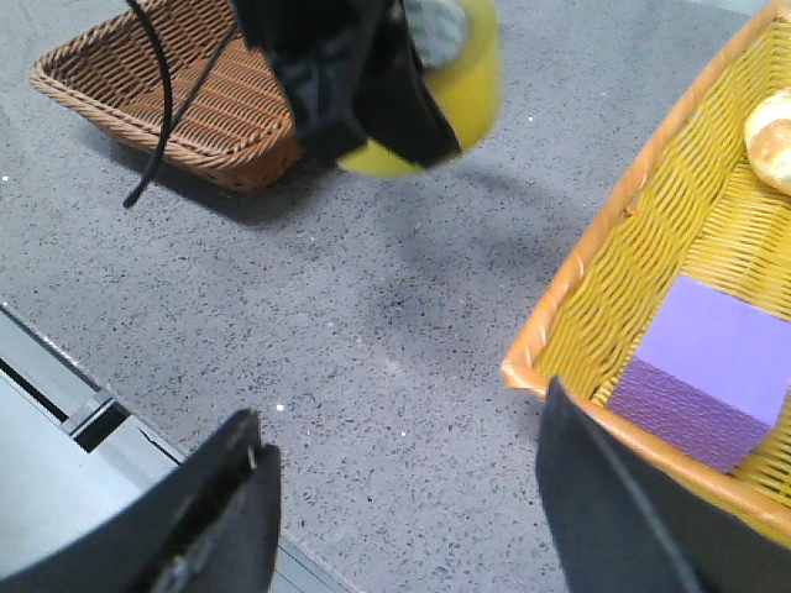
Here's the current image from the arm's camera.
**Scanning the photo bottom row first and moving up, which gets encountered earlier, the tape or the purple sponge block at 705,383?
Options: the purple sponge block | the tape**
the purple sponge block

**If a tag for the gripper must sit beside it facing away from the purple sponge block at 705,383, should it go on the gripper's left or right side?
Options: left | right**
left

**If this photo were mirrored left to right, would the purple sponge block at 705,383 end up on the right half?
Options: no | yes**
no

